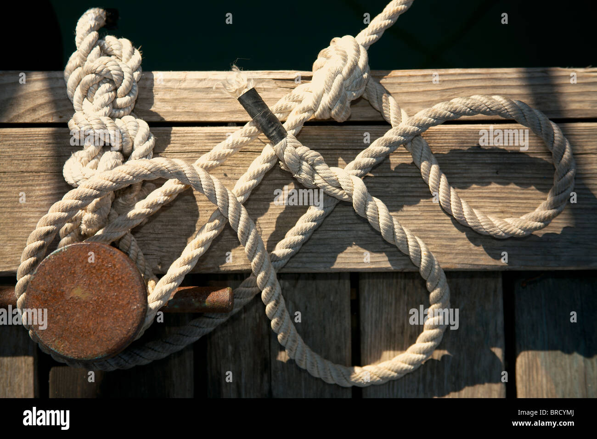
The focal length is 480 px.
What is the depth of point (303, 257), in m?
0.671
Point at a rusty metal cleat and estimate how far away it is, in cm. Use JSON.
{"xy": [98, 301], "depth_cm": 57.4}
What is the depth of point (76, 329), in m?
0.572
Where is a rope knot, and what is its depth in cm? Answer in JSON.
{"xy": [102, 119], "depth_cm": 64.4}
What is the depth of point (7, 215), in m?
0.664
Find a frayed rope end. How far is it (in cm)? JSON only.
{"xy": [236, 83], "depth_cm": 62.7}
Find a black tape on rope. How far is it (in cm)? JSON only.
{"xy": [262, 115], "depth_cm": 63.6}
